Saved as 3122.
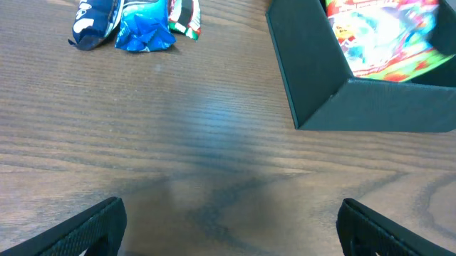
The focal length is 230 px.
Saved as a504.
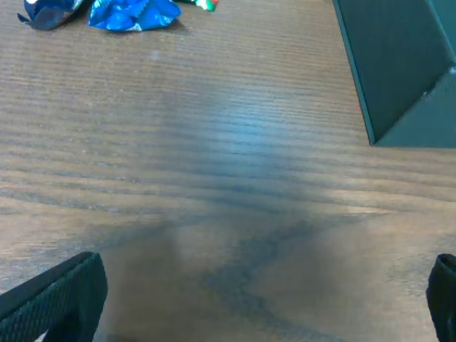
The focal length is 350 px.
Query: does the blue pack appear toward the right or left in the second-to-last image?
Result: left
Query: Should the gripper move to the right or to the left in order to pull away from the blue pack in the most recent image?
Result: right
